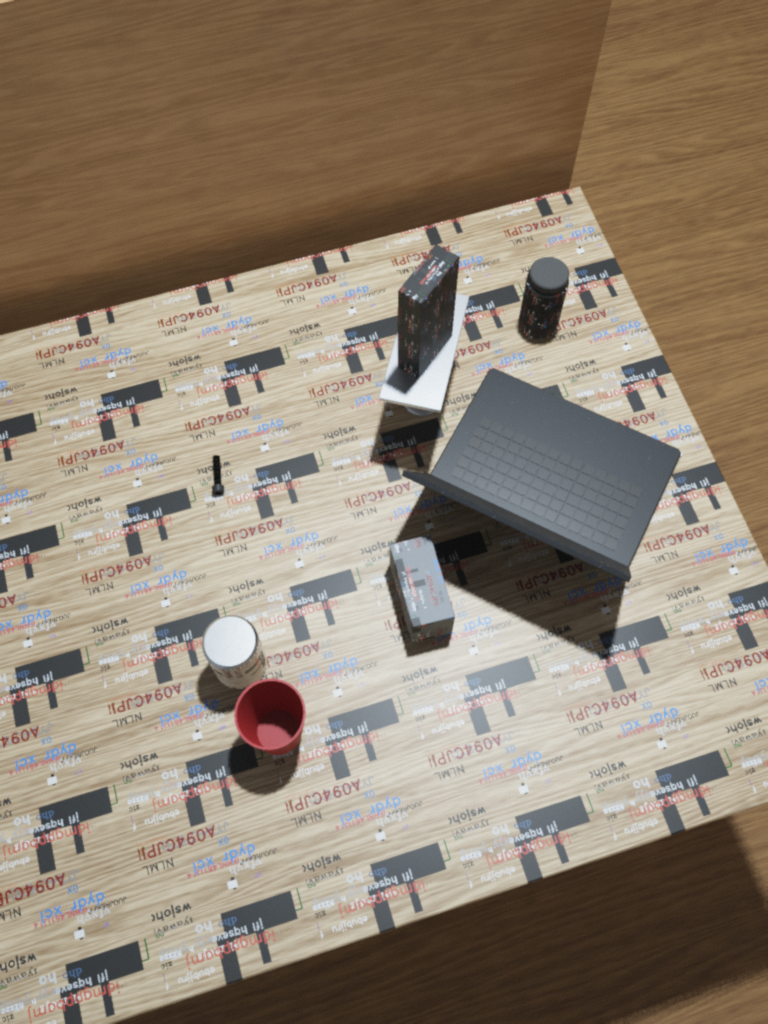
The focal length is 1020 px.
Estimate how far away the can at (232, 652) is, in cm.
129.8
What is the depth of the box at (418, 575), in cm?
141.8
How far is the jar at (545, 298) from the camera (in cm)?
154.2
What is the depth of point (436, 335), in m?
1.394
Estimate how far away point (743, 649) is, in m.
1.433
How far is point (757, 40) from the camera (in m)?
2.845
